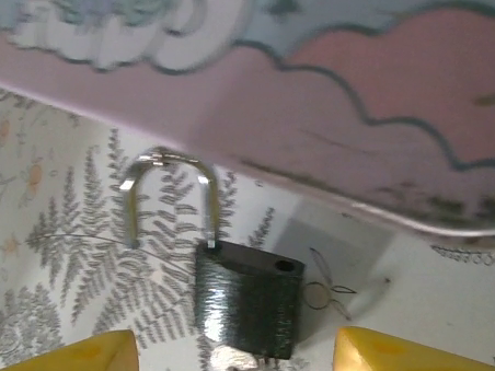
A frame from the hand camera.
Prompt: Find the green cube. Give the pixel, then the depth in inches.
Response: There isn't a green cube in this view.

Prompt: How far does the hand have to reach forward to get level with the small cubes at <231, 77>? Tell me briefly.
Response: I can't find the small cubes in this picture.

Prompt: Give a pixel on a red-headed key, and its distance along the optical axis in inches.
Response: This photo doesn't show any red-headed key.

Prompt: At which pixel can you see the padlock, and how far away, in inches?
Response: <249, 301>, 4.6 inches

